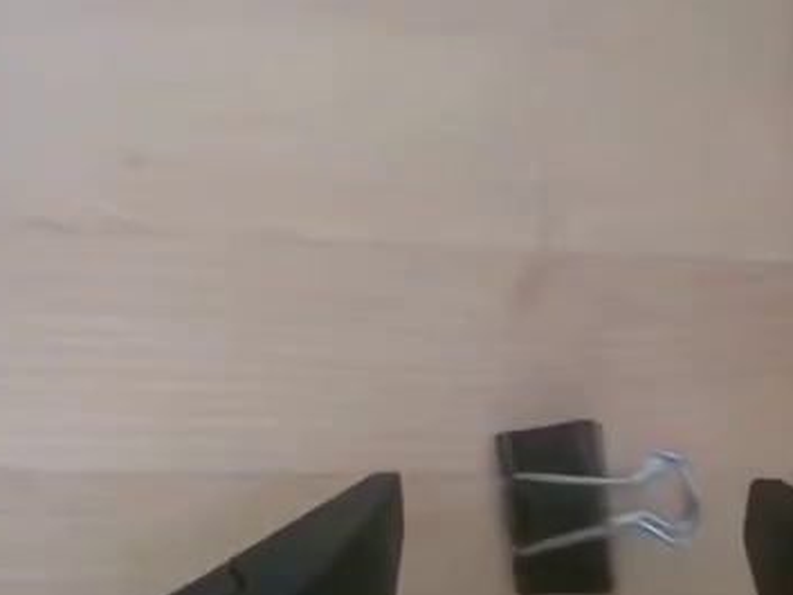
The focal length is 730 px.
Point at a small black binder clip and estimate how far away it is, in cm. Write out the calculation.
Location: (560, 483)
Edges: (506, 518), (699, 493)
Span in pixels = √((699 − 506)² + (518 − 493)²) = 195 px
Actual span ≈ 4.0 cm
Distance from the camera = focal length × actual span / span in pixels = 730 × 4.0 / 195 = 15.0 cm
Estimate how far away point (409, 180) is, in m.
0.148
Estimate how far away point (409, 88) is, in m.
0.151
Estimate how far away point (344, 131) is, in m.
0.148
